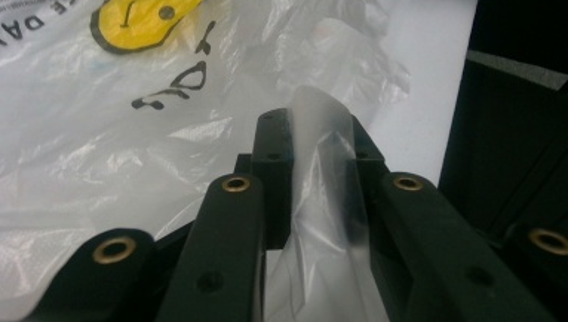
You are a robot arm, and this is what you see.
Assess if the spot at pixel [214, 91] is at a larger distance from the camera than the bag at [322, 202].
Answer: yes
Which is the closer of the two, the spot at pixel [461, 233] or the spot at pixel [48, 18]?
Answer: the spot at pixel [461, 233]
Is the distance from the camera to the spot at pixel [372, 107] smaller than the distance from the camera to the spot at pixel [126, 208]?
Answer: no
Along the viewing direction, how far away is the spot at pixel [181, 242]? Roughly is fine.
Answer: 0.07 meters
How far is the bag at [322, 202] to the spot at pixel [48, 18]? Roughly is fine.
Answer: 0.29 meters
